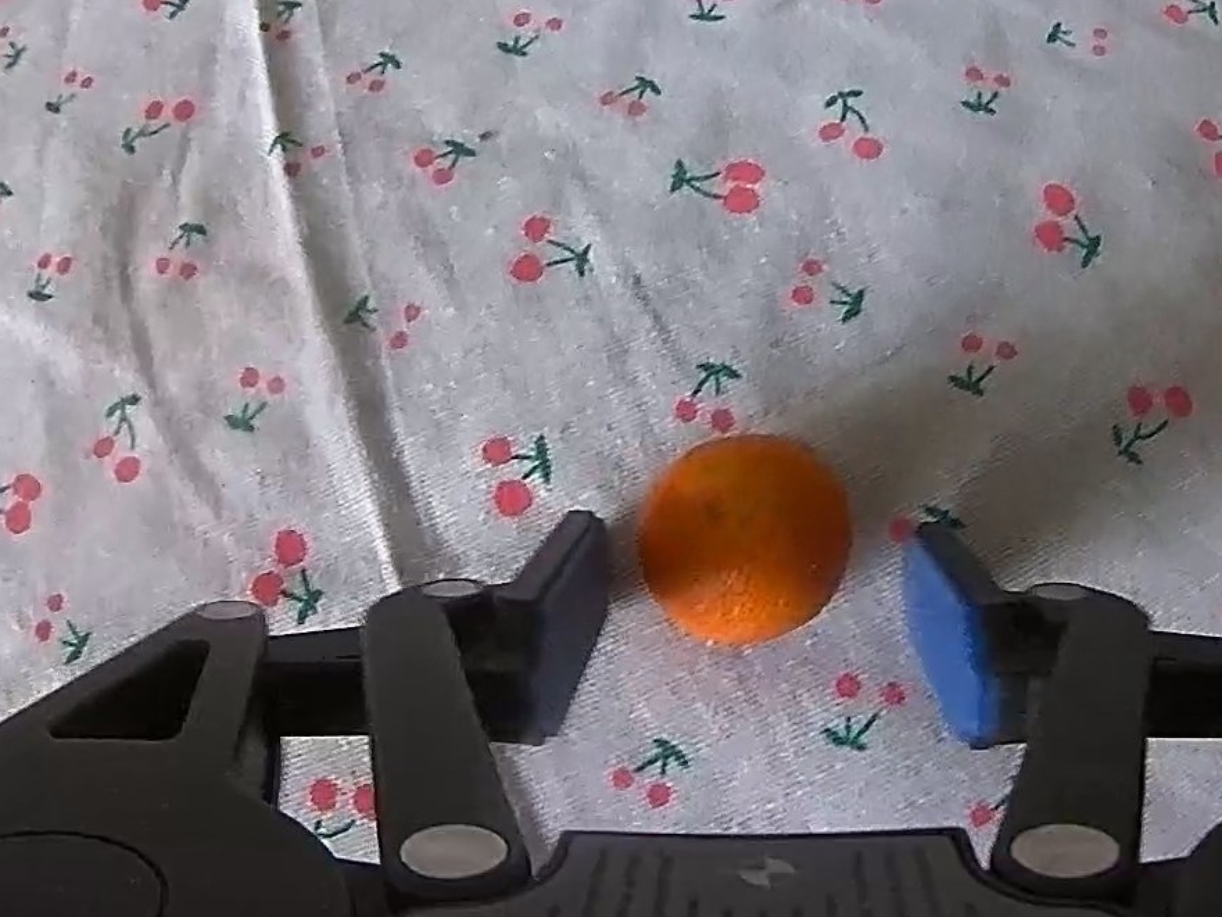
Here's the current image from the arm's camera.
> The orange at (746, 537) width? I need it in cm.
~3.1 cm
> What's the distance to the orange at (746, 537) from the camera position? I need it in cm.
~13.8 cm
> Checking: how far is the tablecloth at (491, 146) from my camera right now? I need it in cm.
~20.1 cm
